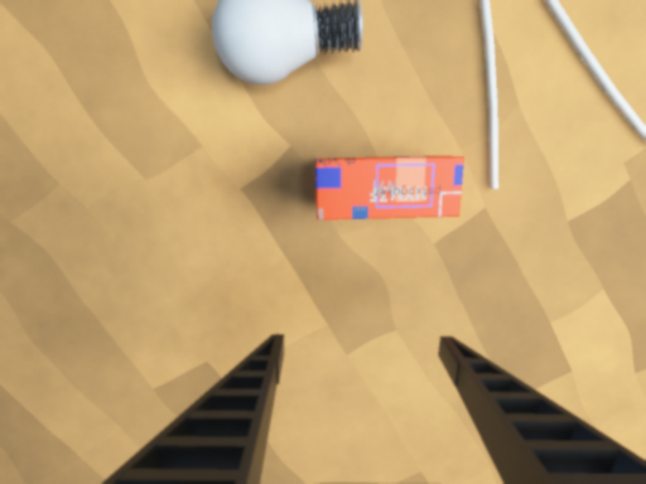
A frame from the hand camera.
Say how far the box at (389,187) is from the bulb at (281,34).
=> About 95 mm
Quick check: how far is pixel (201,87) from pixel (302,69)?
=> About 66 mm
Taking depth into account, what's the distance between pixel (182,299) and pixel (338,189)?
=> About 151 mm
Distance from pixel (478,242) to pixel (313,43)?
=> About 173 mm
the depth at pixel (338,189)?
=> About 183 mm
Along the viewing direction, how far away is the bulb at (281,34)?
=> About 173 mm
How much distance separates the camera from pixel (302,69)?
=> About 218 mm
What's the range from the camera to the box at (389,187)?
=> About 183 mm
